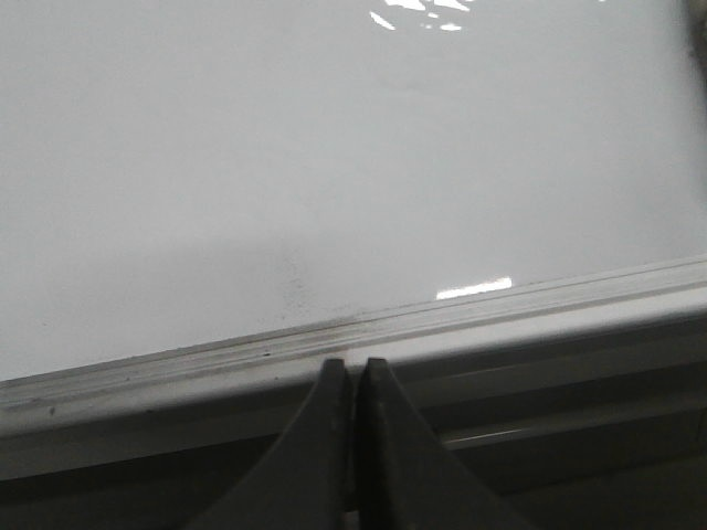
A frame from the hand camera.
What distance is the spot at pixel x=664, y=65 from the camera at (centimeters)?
18.3 cm.
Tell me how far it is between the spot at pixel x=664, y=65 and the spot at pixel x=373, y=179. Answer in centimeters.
10.3 cm.
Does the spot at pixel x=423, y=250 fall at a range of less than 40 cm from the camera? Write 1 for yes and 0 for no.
1
